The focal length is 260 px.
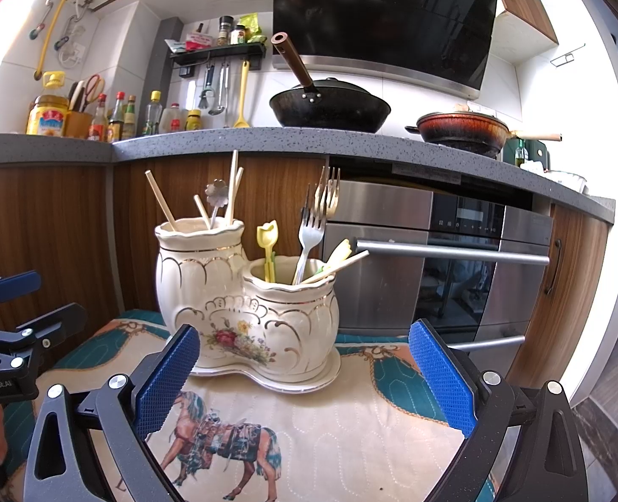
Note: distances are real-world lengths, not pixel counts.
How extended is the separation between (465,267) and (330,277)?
1.323ft

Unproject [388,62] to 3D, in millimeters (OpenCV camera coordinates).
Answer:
(312, -736, 794)

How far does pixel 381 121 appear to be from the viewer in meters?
0.66

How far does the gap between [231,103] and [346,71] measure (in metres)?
0.48

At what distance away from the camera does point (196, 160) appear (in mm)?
432

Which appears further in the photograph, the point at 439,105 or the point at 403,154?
the point at 439,105

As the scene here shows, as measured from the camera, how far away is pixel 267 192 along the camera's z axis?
0.45m

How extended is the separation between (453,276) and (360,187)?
0.870ft

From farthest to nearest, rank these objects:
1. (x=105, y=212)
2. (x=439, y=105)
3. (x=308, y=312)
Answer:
(x=439, y=105), (x=105, y=212), (x=308, y=312)

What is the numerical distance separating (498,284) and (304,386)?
51.2 centimetres

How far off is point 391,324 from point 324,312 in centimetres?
35.6

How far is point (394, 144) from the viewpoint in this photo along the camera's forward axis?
1.299ft

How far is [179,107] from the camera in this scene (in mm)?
897

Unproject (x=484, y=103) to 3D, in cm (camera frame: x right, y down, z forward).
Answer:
(82.3, -68.9, 86.9)

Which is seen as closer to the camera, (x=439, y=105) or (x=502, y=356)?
(x=502, y=356)

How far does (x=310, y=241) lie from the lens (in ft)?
0.83

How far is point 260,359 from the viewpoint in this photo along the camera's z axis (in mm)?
204

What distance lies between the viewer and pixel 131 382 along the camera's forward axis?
62mm

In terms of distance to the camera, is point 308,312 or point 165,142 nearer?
point 308,312

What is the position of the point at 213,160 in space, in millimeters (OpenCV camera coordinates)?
(-173, -164, 433)

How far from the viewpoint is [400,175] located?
0.54 metres

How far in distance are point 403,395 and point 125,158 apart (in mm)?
593

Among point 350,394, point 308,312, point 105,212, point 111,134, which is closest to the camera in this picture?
point 308,312
